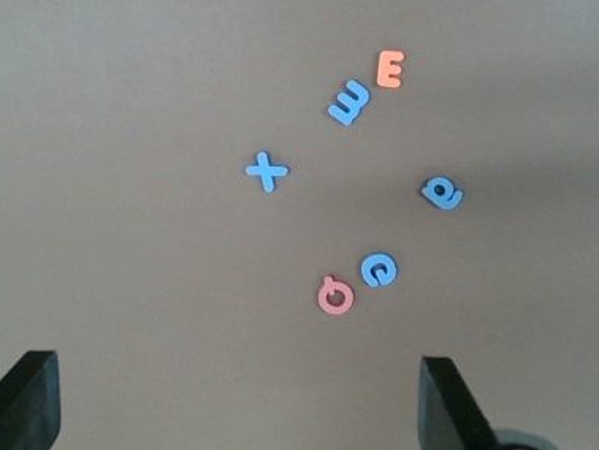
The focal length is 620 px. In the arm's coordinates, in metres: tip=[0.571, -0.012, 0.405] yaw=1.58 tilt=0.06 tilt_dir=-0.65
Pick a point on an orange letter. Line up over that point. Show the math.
Orange letter: at (389, 72)
Going straight down, the gripper lands at: (284, 160)
Error right in the image ≈ 0.095 m
Error up in the image ≈ 0.080 m
Image right, in the arm's axes = (cos(yaw), sin(yaw)) = (cos(1.58), sin(1.58)) = (-0.009, 1.000)
Image up, in the arm's axes = (-sin(yaw), cos(yaw)) = (-1.000, -0.009)
Move = error right * image right + error up * image up = 0.095 * (-0.009, 1.000) + 0.080 * (-1.000, -0.009) = (-0.081, 0.094) m
New position = tip + move = (0.571, -0.012) + (-0.081, 0.094) = (0.490, 0.082) m
Length of the move = sqrt((-0.081)^2 + 0.094^2) = 0.124 m
Lined up before moving (within 0.02 m)? 0.124 >= 0.02, so no
